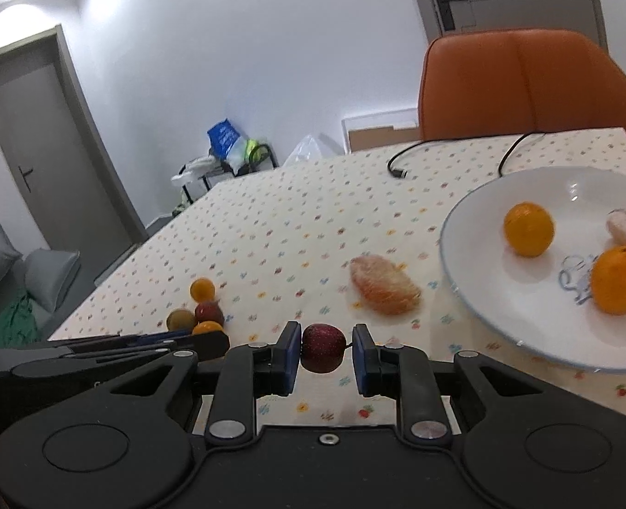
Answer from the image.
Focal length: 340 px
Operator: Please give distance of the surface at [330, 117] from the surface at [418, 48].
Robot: around 59 centimetres
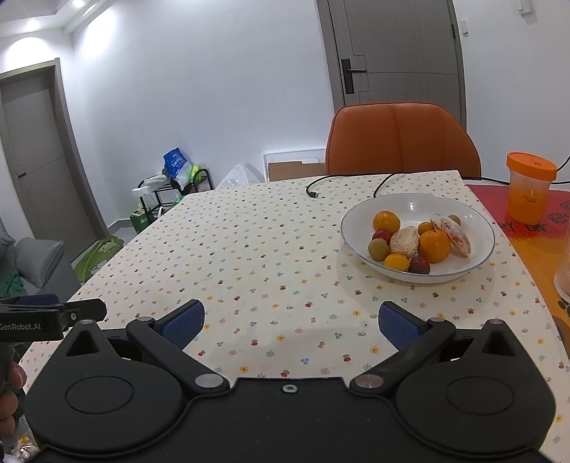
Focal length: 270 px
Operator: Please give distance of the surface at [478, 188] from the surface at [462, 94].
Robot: around 137 centimetres
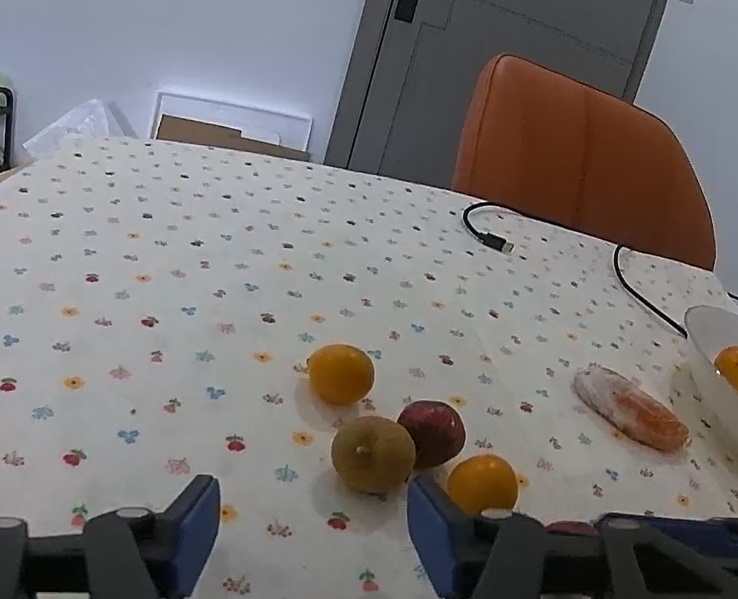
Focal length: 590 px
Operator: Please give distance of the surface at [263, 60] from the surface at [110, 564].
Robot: around 168 centimetres
